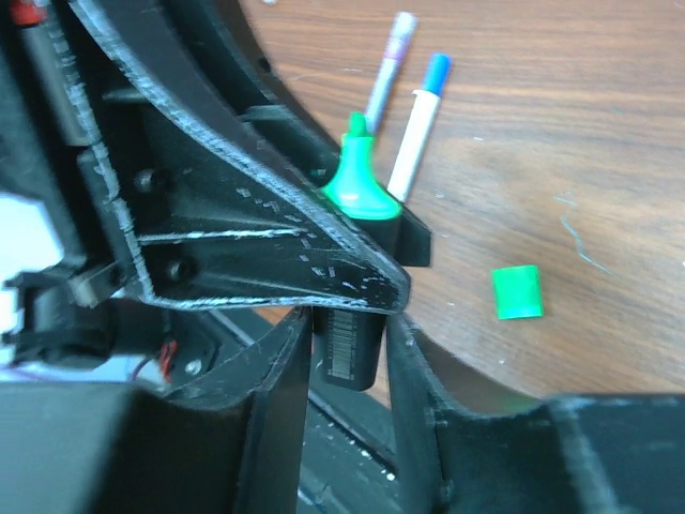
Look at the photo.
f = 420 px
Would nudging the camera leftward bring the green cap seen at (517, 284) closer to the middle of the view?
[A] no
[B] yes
[A]
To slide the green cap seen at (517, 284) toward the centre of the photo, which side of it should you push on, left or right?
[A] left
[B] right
[B]
